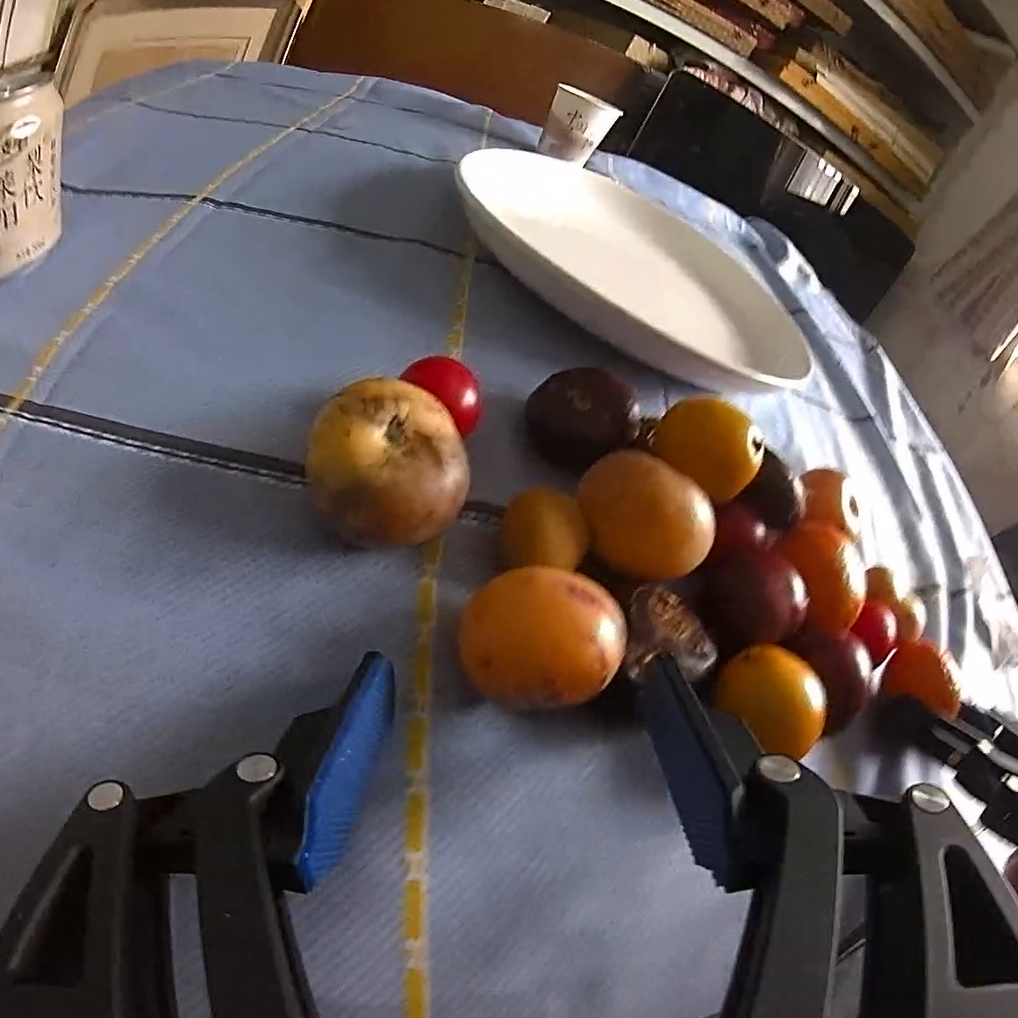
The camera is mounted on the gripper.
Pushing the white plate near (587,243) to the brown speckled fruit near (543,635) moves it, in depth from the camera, closer
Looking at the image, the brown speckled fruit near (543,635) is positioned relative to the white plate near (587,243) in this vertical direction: down.
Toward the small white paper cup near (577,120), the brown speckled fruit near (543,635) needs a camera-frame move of 0.052 m right, 0.428 m up and 0.299 m forward.
